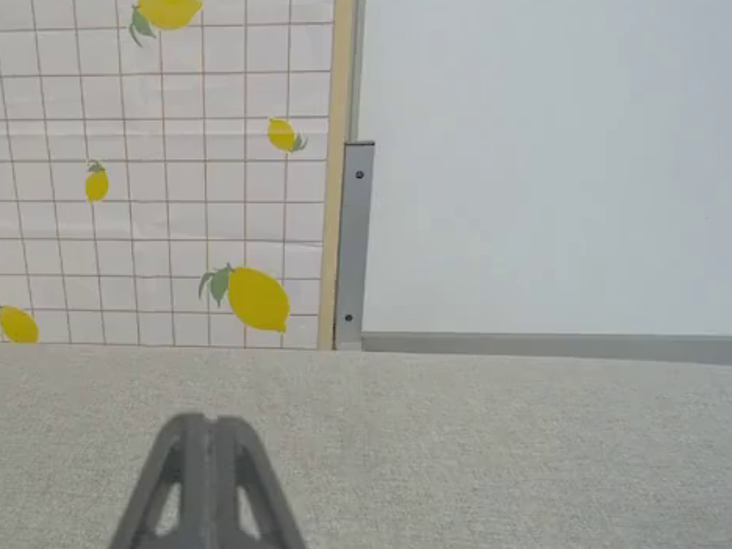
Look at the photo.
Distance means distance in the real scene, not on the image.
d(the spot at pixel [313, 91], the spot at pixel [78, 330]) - 17.2 inches.
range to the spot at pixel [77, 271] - 38.5 inches.
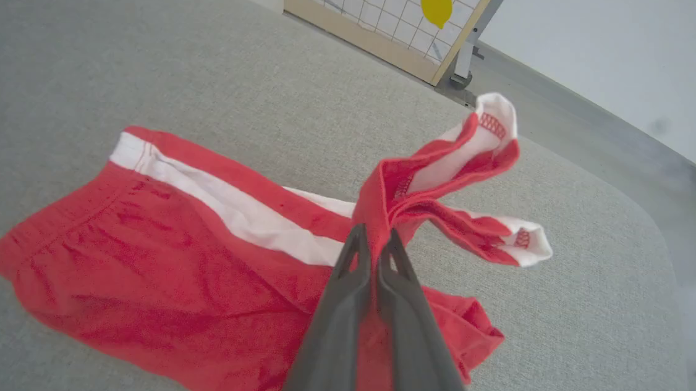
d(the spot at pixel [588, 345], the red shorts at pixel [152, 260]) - 13.8 inches.
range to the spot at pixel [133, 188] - 7.6 inches.
